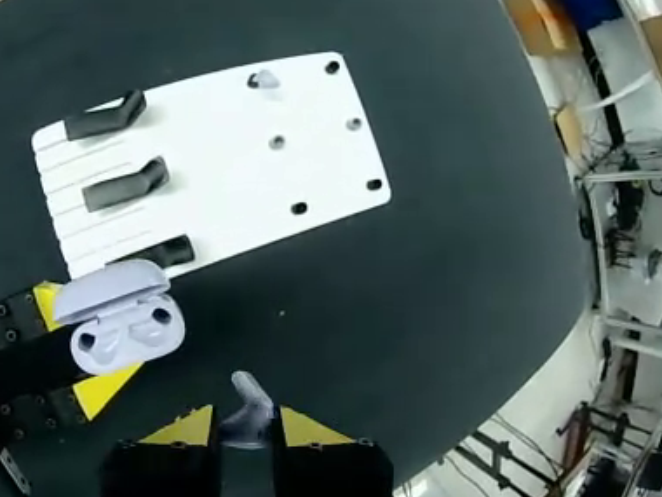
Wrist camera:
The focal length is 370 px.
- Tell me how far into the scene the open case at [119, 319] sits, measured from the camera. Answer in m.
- 0.126 metres
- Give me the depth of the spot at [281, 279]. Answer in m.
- 0.323 metres
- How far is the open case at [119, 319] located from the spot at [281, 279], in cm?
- 20.2 centimetres
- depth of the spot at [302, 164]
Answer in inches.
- 12.6 inches
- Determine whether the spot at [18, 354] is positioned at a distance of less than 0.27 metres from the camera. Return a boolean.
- true
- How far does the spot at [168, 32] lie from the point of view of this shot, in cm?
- 27.4 centimetres
